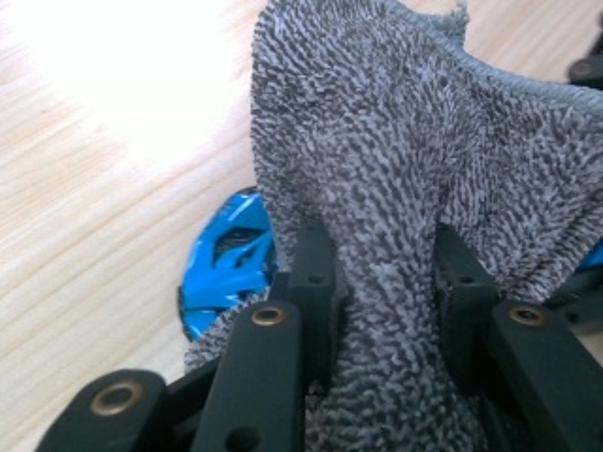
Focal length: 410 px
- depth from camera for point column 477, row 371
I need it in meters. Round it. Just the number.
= 0.07
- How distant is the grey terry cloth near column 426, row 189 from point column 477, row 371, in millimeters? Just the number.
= 39
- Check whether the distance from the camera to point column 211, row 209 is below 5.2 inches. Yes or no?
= no
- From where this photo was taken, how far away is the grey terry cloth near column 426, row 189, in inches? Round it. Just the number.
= 3
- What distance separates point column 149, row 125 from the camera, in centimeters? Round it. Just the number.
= 20
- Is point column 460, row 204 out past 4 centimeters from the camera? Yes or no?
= yes
